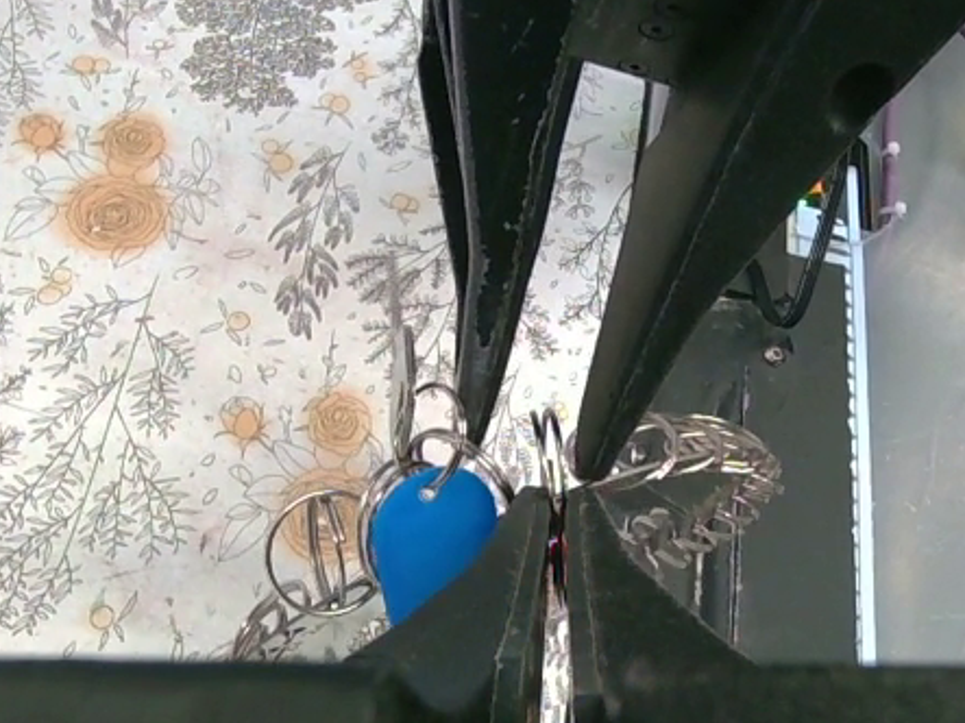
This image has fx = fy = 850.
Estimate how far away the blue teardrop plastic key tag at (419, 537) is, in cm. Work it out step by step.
Actual size ~ 2.2 cm
Edge pixels: (378, 571), (484, 484)
Size in pixels = sqrt((484 - 378)**2 + (571 - 484)**2) = 137 px
Depth = focal length * actual size / size in pixels = 850 * 2.2 / 137 = 13.6 cm
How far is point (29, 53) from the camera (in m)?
0.402
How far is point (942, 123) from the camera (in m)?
0.537
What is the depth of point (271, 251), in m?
0.389
